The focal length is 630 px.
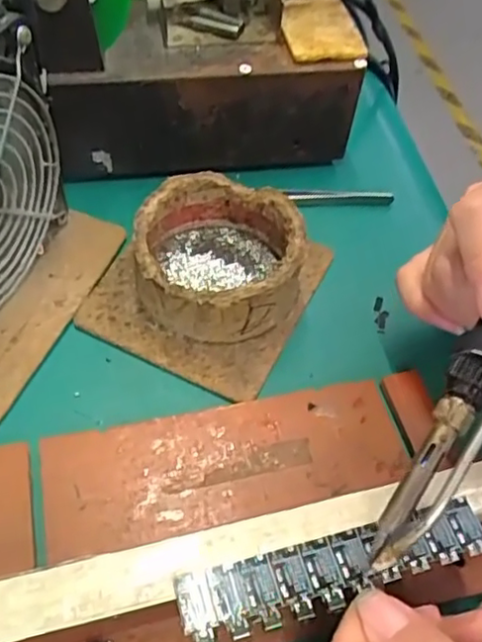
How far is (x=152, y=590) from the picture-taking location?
0.211m

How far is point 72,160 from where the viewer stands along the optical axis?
361 millimetres

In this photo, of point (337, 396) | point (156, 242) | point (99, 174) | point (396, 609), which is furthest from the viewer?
point (99, 174)

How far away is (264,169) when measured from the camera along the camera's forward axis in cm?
39.3

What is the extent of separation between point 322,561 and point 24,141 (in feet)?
0.712

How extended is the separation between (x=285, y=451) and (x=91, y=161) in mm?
204

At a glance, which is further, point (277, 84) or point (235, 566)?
point (277, 84)

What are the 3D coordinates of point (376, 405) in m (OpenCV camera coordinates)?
(0.062, 0.039, 0.295)

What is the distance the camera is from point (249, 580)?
213 mm

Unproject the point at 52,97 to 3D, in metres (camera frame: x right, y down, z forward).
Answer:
(-0.098, -0.116, 0.323)

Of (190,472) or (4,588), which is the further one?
(190,472)

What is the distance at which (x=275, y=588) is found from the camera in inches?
8.36

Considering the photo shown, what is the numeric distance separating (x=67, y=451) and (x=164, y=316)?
79 millimetres

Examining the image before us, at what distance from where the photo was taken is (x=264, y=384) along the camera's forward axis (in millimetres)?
302

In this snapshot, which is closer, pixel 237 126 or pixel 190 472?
pixel 190 472

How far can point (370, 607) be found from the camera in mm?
209

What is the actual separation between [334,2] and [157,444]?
274mm

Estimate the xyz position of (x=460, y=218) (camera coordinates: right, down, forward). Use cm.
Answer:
(8.1, -3.8, 23.7)

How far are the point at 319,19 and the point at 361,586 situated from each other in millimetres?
302

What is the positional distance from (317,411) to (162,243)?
0.415ft

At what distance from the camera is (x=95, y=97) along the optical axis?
13.04 inches

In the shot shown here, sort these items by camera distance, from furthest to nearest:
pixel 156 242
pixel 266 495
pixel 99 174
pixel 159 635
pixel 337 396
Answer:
pixel 99 174 → pixel 156 242 → pixel 337 396 → pixel 266 495 → pixel 159 635

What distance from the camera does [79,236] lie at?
0.347m
